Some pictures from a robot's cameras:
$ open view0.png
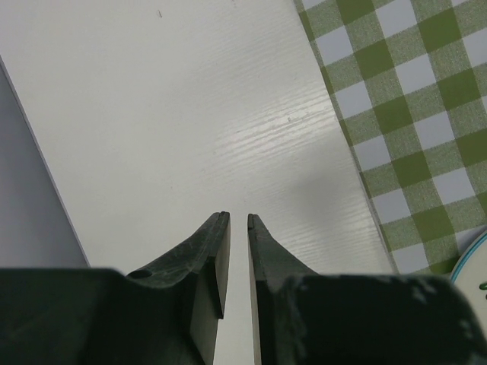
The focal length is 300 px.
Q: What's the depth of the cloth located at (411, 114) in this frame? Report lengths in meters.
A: 0.240
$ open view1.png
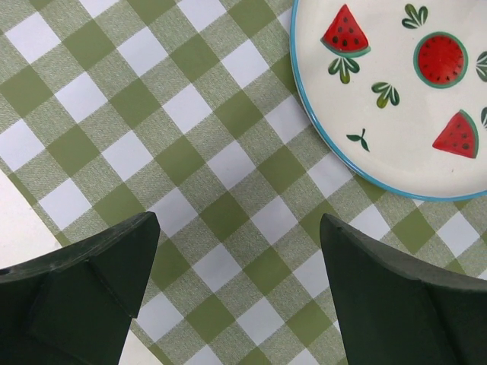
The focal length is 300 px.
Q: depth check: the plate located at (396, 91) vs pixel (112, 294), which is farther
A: plate located at (396, 91)
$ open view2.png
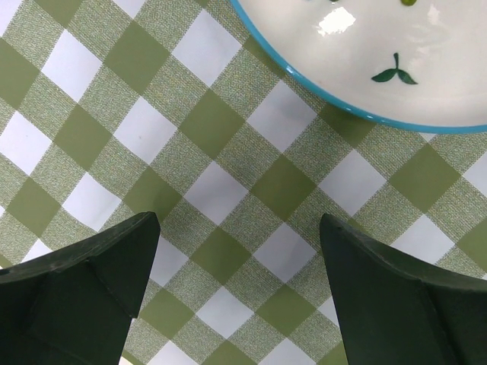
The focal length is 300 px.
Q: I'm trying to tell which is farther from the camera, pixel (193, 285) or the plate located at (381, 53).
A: pixel (193, 285)
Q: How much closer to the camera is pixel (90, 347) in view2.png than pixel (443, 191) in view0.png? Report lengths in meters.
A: 0.155
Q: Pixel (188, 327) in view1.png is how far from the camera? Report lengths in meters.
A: 0.198
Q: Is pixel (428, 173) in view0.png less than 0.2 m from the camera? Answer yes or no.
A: No
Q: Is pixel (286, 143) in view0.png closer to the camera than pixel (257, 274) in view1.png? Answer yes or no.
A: No
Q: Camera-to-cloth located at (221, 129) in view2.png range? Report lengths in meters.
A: 0.145
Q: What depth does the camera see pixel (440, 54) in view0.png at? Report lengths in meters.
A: 0.228
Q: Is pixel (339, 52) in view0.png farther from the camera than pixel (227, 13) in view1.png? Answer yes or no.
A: Yes
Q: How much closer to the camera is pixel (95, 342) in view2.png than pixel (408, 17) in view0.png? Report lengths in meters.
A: 0.139
